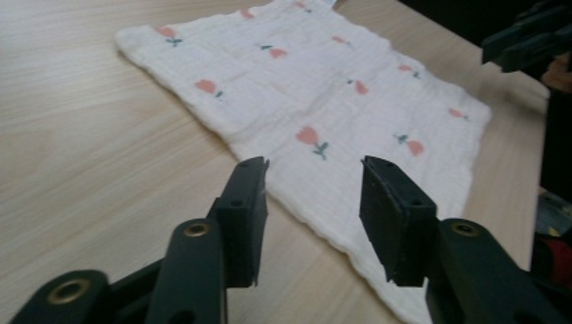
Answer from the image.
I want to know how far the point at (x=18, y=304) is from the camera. 110 millimeters
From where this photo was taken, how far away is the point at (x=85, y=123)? 167 millimeters
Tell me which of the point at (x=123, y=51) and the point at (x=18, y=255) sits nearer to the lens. the point at (x=18, y=255)
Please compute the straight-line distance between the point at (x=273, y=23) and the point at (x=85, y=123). 223 millimeters
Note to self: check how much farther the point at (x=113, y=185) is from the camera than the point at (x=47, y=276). 32 millimeters
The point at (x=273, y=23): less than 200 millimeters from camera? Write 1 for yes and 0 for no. 0
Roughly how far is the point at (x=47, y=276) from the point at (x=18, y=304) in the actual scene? 12 millimeters
